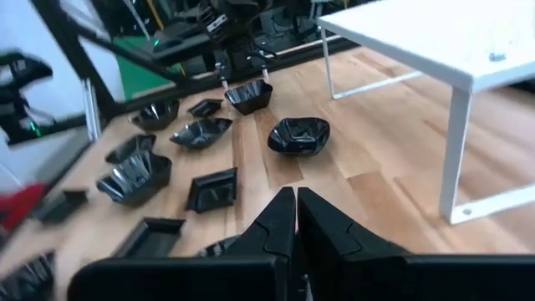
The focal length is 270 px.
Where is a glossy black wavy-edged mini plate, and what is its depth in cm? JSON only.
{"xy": [201, 133], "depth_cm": 47.4}
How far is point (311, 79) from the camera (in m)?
0.592
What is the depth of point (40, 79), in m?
0.755
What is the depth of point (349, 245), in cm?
6.1
